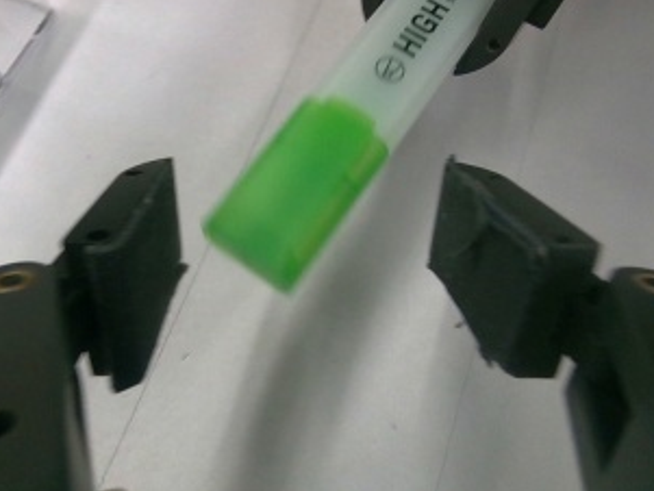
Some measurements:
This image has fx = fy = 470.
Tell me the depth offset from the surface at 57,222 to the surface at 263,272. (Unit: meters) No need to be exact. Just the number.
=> -0.07
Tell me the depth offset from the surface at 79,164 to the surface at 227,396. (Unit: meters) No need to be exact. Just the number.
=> -0.03
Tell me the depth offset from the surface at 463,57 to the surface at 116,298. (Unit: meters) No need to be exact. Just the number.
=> -0.05
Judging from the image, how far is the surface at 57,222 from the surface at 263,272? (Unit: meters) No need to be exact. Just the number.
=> 0.11
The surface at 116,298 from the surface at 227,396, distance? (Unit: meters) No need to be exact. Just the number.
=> 0.08
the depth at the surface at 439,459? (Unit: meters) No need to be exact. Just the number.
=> 0.14
